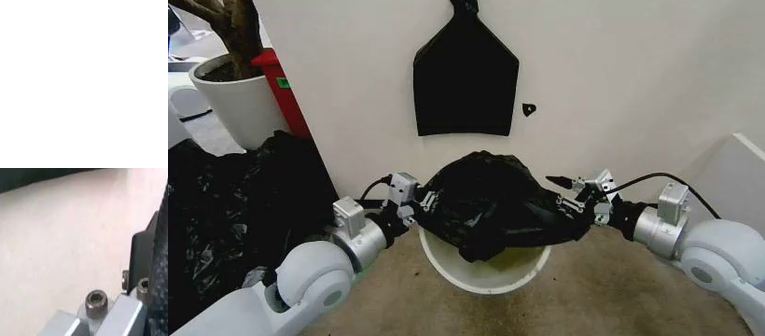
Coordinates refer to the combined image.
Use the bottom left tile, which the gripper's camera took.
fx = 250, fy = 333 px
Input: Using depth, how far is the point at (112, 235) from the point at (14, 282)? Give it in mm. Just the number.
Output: 218
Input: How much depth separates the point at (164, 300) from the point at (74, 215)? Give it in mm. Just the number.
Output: 442
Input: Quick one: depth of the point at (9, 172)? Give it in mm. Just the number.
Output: 425
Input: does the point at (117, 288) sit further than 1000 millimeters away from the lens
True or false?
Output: false
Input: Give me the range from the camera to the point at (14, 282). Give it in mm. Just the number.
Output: 535
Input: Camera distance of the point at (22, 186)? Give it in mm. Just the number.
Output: 446
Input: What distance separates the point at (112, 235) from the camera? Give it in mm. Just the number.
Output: 592
